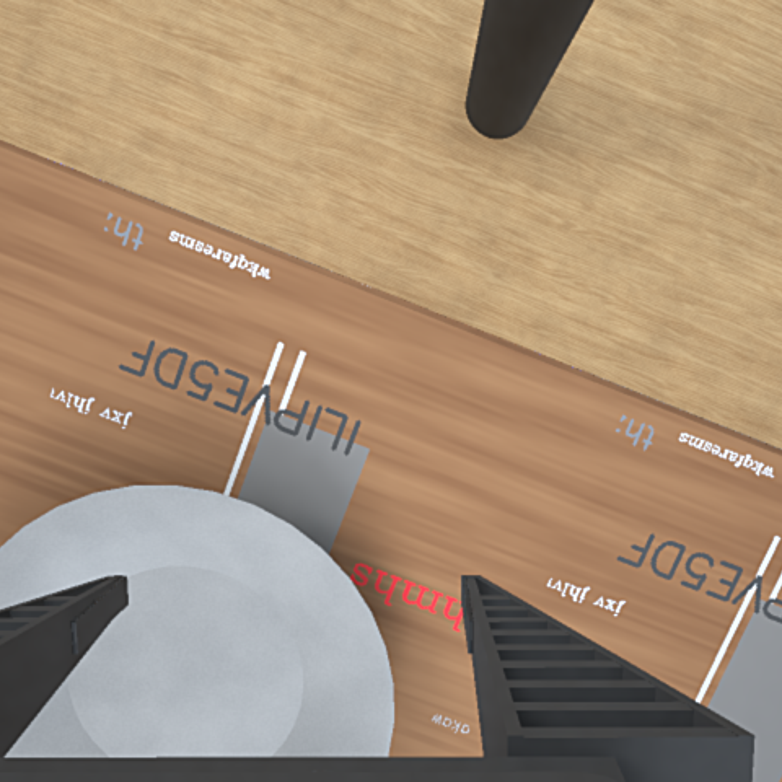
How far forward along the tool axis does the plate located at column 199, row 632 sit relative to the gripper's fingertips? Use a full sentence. Along the tool axis, the plate located at column 199, row 632 sits beyond the tool tip by 8.6 centimeters.
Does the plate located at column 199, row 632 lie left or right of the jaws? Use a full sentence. From the hand's current position, the plate located at column 199, row 632 is to the left.
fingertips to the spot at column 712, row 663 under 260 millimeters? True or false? True.
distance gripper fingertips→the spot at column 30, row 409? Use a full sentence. Measured from the fingertips, the spot at column 30, row 409 is 14.2 centimeters away.
